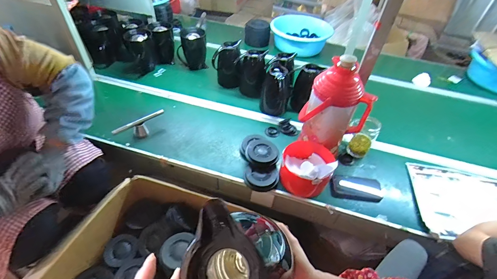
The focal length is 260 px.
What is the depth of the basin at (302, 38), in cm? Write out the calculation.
Opposite edges: (270, 30), (334, 30)
Real size ≈ 40.9 cm
Size in the image = 334 - 270 = 64 px
Distance = focal length * real size / size in the image = 260 * 40.9 / 64 = 166.2 cm
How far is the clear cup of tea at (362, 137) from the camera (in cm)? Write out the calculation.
Opposite edges: (356, 119), (356, 158)
Real size ≈ 15.2 cm
Size in the image = 158 - 119 = 39 px
Distance = focal length * real size / size in the image = 260 * 15.2 / 39 = 101.3 cm
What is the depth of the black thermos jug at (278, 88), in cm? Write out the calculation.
Opposite edges: (283, 52), (271, 115)
Real size ≈ 29.2 cm
Size in the image = sqrt((283 - 271)^2 + (115 - 52)^2) = 64 px
Distance = focal length * real size / size in the image = 260 * 29.2 / 64 = 118.6 cm
